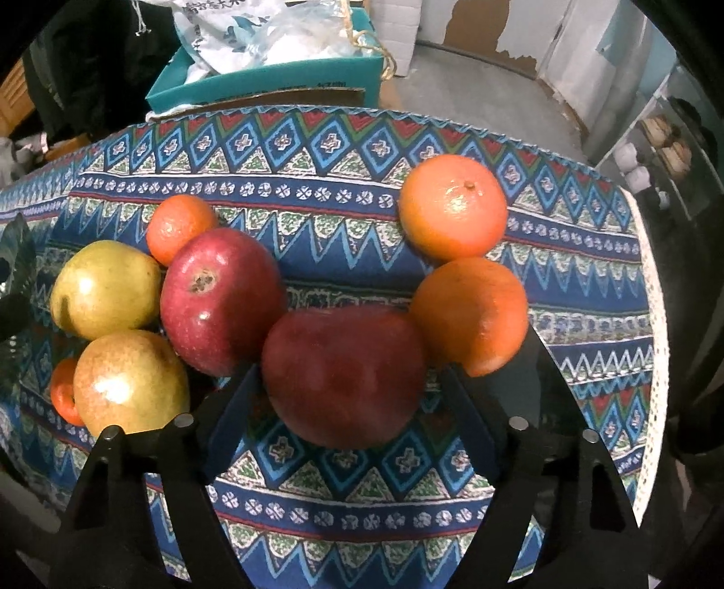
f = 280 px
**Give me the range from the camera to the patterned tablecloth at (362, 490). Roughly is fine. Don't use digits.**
One hundred thirty-two millimetres

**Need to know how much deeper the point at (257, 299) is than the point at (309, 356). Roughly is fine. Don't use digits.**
Twenty-four millimetres

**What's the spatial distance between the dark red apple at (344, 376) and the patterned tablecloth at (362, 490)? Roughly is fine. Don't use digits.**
Ninety-six millimetres

